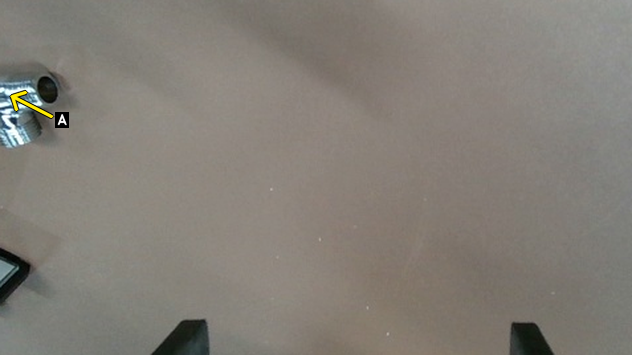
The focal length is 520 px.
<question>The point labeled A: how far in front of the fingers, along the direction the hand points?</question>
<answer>10.3 centimetres</answer>
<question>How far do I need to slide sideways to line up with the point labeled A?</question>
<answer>left: 18.3 centimetres</answer>
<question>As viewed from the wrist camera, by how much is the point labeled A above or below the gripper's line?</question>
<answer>up: 8.5 centimetres</answer>
